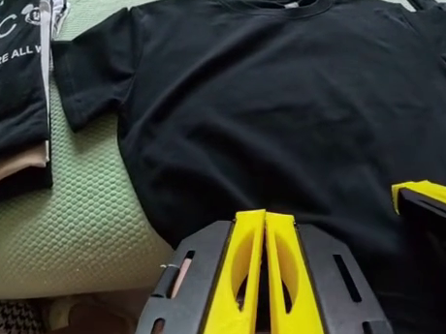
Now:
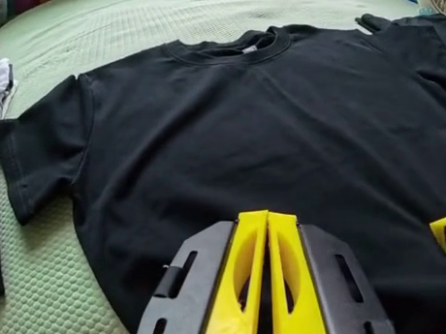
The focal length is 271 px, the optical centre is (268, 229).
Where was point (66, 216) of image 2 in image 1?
[112, 129]
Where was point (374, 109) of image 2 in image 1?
[387, 83]
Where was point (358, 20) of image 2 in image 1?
out of view
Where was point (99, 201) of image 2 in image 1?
[140, 121]
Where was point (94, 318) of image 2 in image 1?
[125, 211]
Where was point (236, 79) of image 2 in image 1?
[273, 32]
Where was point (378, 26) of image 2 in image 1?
[422, 5]
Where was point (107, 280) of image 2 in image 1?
[139, 182]
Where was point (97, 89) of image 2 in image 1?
[147, 23]
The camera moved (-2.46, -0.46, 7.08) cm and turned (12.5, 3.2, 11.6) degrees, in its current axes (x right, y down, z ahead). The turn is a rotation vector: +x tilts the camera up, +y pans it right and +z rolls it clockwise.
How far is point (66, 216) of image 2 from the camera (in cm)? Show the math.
Match in image 1: (112, 129)
Lens distortion: too large to triangulate
Depth ≈ 23.8 cm
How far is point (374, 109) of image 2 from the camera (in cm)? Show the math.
Match in image 1: (387, 83)
Lens distortion: too large to triangulate
Depth ≈ 32.8 cm
